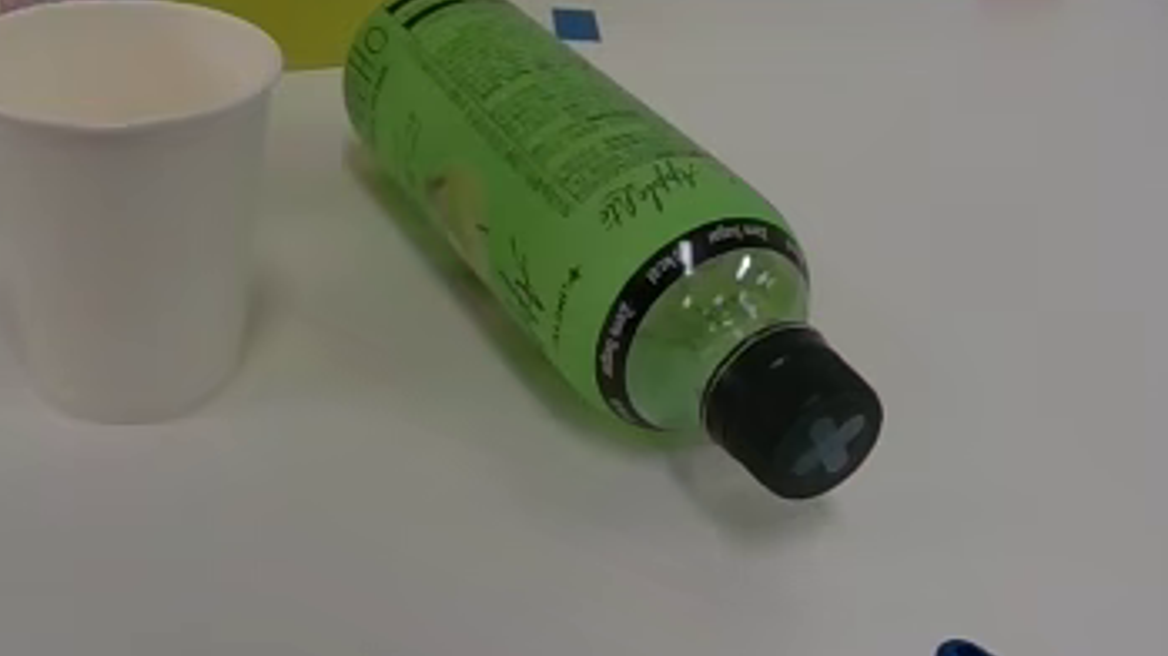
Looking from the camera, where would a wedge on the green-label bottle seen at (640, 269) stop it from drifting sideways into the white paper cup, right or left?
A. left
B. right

A.

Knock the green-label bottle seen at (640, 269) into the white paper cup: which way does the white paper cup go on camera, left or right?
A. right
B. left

B.

